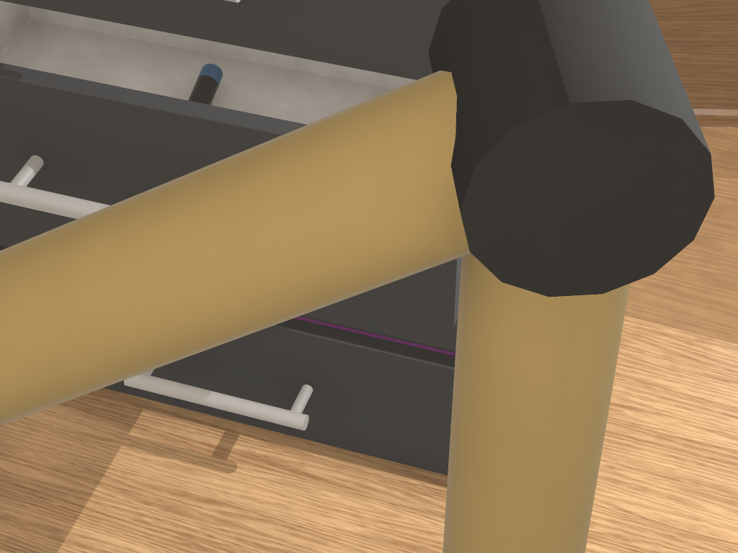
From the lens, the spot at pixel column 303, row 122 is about 95 cm away.
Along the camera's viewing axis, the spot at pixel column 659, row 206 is 52 cm out.
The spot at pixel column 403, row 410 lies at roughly 103 cm from the camera.
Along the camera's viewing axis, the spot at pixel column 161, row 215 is 57 cm out.
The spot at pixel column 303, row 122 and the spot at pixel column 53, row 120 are 19 cm apart.
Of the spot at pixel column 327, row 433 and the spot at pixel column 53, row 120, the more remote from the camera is the spot at pixel column 327, row 433.
